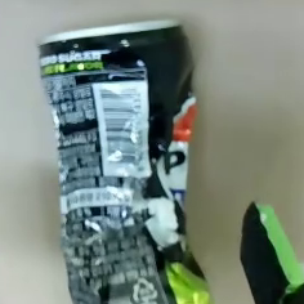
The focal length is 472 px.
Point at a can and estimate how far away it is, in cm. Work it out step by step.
Pixel: (121, 193)
Opposite edges: (60, 194), (185, 178)
Apparent span = sqrt((185 - 60)**2 + (194 - 178)**2) = 126 px
Real span ~ 4.1 cm
Distance = focal length * real span / apparent span = 472 * 4.1 / 126 = 15.4 cm
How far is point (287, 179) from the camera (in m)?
0.175
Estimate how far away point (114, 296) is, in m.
0.146
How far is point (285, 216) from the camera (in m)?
0.176
